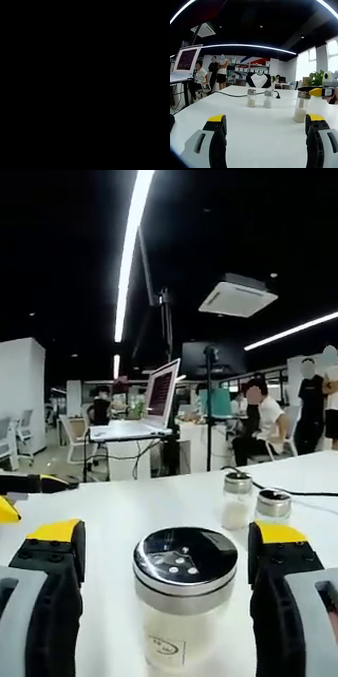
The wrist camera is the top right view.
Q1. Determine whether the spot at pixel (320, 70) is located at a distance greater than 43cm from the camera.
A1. yes

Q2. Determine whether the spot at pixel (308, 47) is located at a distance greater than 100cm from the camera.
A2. yes

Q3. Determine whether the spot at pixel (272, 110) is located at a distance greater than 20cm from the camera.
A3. yes

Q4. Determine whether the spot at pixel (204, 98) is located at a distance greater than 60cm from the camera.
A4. no

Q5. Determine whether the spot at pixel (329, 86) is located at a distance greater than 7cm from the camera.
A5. yes

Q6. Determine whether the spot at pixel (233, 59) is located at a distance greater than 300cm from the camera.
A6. yes

